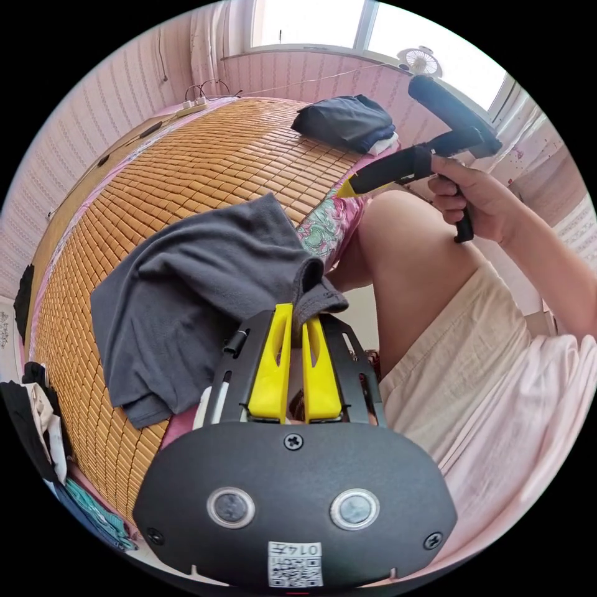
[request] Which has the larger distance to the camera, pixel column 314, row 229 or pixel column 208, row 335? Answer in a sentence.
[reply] Pixel column 314, row 229 is deeper.
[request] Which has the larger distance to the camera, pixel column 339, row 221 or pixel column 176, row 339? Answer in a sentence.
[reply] Pixel column 339, row 221 is deeper.
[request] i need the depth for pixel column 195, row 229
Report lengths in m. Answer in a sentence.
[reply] That's 0.297 meters.
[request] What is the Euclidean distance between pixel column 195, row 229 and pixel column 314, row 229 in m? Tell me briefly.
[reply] Around 0.251 meters, point to point.
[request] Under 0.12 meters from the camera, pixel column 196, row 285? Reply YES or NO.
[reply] NO.
